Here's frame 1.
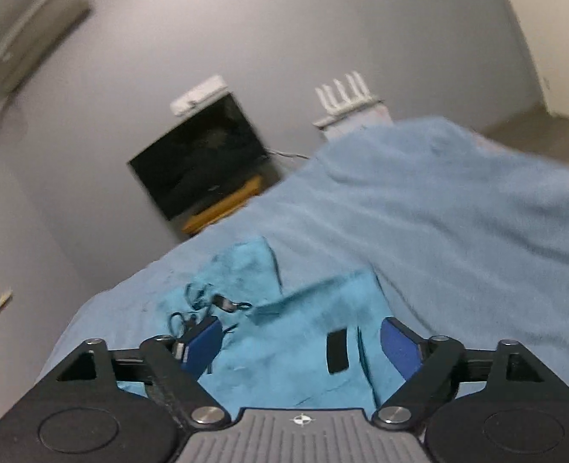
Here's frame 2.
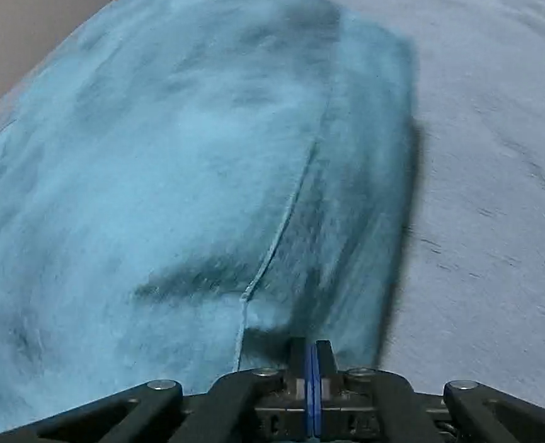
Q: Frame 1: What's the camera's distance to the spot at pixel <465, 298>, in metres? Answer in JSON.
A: {"result_m": 0.30}
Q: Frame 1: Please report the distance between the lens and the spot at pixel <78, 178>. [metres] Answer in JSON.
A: {"result_m": 1.97}
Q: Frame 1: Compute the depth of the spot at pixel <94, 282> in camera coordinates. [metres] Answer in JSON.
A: {"result_m": 2.27}
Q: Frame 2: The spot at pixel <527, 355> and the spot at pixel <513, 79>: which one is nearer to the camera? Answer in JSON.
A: {"result": "spot at pixel <527, 355>"}
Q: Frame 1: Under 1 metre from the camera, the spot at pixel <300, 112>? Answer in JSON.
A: {"result": false}
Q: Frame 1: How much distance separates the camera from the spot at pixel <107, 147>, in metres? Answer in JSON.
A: {"result_m": 1.90}
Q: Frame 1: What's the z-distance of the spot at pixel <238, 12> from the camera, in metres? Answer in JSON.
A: {"result_m": 1.59}
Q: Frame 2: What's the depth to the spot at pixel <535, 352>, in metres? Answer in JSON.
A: {"result_m": 0.20}
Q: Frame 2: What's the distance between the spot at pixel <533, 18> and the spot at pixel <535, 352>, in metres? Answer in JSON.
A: {"result_m": 0.35}
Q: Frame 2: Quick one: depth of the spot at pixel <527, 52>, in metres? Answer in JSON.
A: {"result_m": 0.35}
